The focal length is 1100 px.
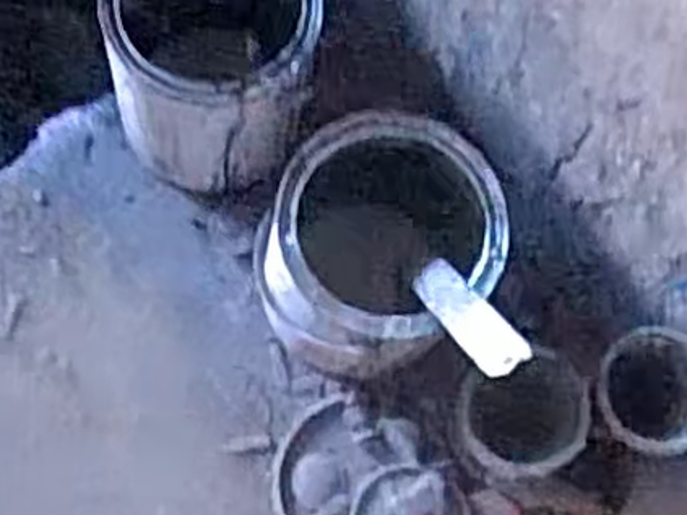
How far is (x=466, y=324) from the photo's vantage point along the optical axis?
73.6 centimetres

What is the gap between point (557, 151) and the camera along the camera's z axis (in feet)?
3.014

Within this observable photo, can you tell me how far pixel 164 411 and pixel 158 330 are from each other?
2.83 inches

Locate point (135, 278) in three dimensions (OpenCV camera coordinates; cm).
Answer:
(-18.6, 1.9, 97.7)

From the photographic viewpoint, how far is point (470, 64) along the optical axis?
3.107 ft

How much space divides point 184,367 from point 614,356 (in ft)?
1.192

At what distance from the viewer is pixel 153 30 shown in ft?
3.136

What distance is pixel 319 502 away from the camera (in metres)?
0.946

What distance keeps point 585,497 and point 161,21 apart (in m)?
0.546

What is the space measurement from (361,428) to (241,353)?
12.4 centimetres

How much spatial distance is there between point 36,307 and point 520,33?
0.476 metres

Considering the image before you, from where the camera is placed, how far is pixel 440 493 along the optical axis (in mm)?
918

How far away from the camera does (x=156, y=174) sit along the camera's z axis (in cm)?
100.2

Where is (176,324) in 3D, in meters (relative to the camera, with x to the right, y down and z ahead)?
(-0.148, 0.059, 0.968)

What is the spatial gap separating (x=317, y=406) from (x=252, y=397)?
0.189ft

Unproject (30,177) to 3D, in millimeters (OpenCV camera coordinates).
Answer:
(-289, -73, 1003)

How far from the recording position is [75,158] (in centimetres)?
100.9

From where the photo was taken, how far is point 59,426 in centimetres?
94.2
